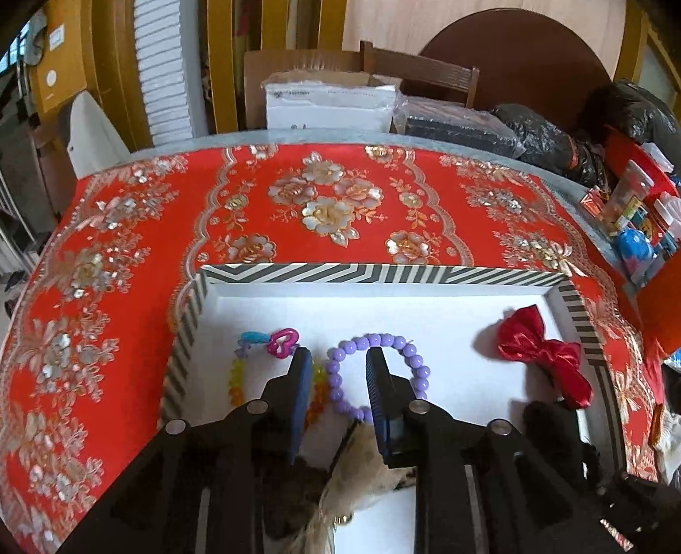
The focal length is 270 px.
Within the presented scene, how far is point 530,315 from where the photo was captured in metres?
0.19

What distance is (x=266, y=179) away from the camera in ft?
1.02

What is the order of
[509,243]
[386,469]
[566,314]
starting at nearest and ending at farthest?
[386,469] → [566,314] → [509,243]

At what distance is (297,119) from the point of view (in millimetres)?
469

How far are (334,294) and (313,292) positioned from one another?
15 millimetres

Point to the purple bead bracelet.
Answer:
(380,342)

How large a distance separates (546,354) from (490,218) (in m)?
0.20

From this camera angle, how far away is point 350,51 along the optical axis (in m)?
0.60

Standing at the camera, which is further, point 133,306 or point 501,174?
point 501,174

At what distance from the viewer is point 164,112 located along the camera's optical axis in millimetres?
688

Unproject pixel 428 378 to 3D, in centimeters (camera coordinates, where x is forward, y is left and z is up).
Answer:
(17.1, -6.0, -6.9)

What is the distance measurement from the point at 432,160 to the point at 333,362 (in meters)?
0.35

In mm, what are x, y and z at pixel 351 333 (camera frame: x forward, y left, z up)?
(187, -8, -39)

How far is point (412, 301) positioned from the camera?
0.21 m

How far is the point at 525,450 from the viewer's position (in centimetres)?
5.1

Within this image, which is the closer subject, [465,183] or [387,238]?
[387,238]

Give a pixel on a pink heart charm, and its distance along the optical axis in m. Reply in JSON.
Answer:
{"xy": [283, 342], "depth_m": 0.174}

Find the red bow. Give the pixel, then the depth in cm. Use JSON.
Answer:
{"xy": [539, 351], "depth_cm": 16.7}

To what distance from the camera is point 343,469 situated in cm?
11.0

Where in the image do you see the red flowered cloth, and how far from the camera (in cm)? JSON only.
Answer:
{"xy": [118, 236], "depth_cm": 23.5}

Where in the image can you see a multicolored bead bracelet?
[238,378]

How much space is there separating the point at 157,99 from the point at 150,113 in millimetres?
62
